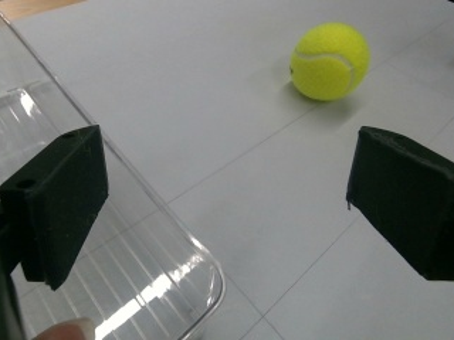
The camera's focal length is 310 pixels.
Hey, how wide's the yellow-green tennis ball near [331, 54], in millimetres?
About 62 mm.
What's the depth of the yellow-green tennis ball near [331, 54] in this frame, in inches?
Somewhere near 9.7 in.
